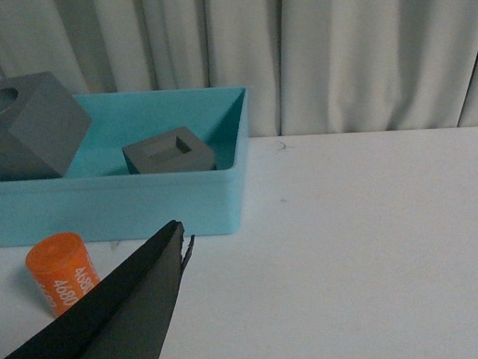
Which direction in the image, down or up, should the box at (43,210) be moved toward the orange plastic cylinder at (59,265)?
down

Would you say the claw sits to the left of the orange plastic cylinder at (59,265)?
no

Looking at the picture, are the fingertips to the right or to the left of the box at (43,210)?
right

